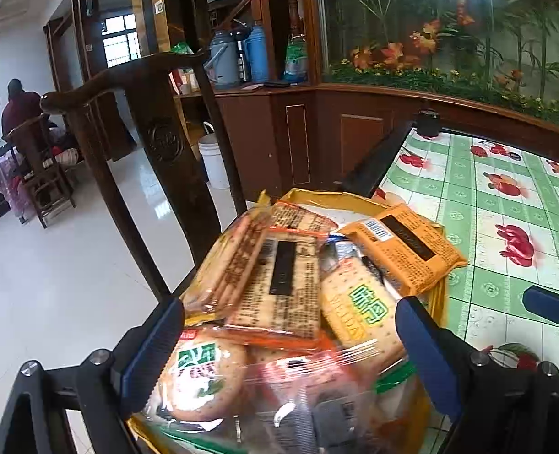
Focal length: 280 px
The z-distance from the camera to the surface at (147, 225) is 1.747 m.
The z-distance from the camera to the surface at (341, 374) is 0.136 m.
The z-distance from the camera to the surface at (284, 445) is 0.113 m.
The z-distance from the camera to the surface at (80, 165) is 3.017 m.
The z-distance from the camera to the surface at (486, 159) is 0.469 m.
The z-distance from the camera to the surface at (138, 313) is 1.163 m.
